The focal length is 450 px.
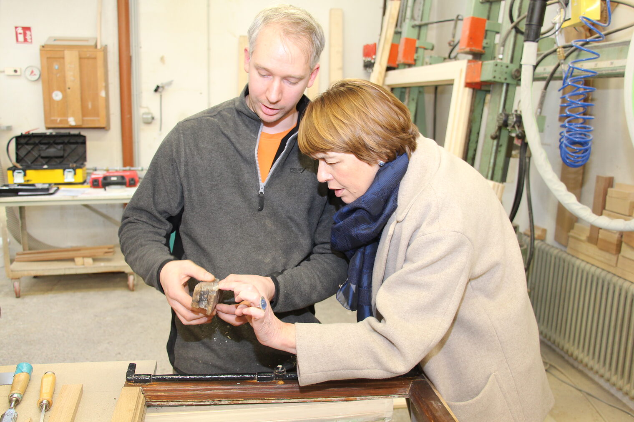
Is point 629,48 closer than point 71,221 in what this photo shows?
Yes

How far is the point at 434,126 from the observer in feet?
14.0

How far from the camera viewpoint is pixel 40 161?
3436 mm

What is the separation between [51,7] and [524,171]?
148 inches

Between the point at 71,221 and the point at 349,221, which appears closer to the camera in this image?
the point at 349,221

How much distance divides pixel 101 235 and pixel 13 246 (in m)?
0.73

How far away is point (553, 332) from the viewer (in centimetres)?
281

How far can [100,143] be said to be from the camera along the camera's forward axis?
12.8 ft

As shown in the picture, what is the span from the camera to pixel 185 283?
112 cm

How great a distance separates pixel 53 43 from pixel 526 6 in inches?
133

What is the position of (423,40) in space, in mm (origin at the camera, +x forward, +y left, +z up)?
(3510, -825, 1326)

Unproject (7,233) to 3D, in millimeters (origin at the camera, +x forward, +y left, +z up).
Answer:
(3271, 2243, -160)

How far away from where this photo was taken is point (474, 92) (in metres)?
2.65

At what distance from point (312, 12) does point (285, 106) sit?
3.29m

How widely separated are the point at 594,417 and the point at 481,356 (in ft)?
6.10

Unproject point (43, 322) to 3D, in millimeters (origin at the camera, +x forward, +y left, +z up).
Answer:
(3057, 1853, -754)

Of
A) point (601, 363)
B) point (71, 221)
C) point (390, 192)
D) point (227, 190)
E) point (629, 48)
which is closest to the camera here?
point (390, 192)

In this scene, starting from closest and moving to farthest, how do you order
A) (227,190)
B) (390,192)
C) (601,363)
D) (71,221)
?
(390,192) < (227,190) < (601,363) < (71,221)

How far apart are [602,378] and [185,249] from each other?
2553 mm

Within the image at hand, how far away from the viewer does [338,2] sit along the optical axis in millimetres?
4117

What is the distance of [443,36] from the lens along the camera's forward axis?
423 cm

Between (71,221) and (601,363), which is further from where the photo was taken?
(71,221)

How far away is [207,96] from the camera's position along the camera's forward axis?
399cm
